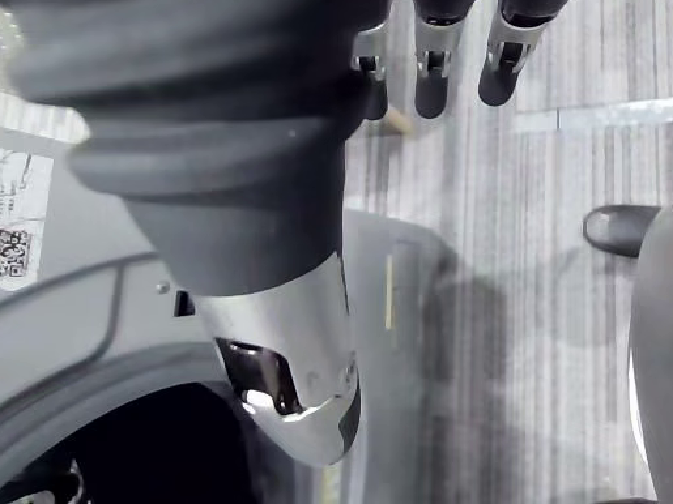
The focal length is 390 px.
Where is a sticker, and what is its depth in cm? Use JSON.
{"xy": [15, 176], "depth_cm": 17.6}
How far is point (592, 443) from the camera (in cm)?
51.2
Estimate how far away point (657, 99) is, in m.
0.533
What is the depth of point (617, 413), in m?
0.505
